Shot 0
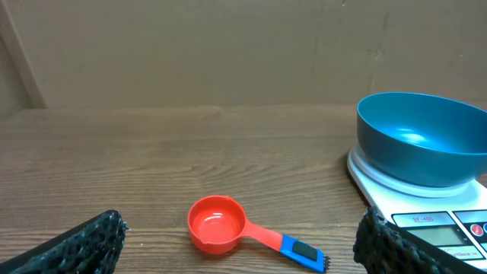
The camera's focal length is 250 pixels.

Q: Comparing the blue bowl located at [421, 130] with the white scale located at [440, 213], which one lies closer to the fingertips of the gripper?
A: The white scale
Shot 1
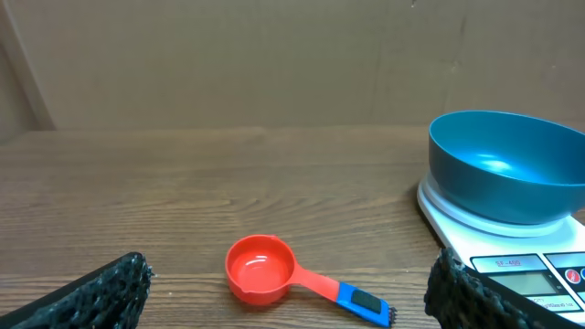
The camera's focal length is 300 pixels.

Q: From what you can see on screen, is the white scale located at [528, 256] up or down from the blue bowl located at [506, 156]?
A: Down
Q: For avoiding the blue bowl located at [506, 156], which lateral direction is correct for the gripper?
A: Left
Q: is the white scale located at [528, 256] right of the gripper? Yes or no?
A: Yes
